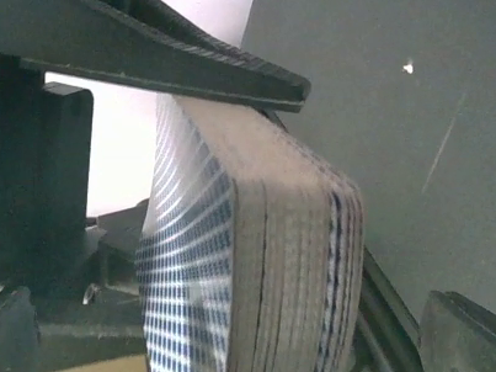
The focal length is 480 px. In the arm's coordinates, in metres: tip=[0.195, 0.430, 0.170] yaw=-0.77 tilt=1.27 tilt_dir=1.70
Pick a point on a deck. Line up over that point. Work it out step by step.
Deck: at (245, 271)
Spot straight below the gripper: right of the image
Gap right in the image ≈ 0.027 m, after correcting for the viewing angle (in raw pixels, the point is left of the landing spot)
Gap up in the image ≈ 0.011 m
Image right, in the arm's axes = (cos(yaw), sin(yaw)) = (cos(-0.77), sin(-0.77)) = (0.718, -0.696)
Image up, in the arm's axes = (-sin(yaw), cos(yaw)) = (0.696, 0.718)
Move = gap right × image right + gap up × image up = 0.027 × (0.718, -0.696) + 0.011 × (0.696, 0.718) = (0.027, -0.011) m
New position = tip + move = (0.195, 0.430) + (0.027, -0.011) = (0.222, 0.419) m
Length of the move = √(0.027² + (-0.011)²) = 0.029 m
Lined up before moving (within 0.02 m)? 0.029 ≥ 0.02, so no
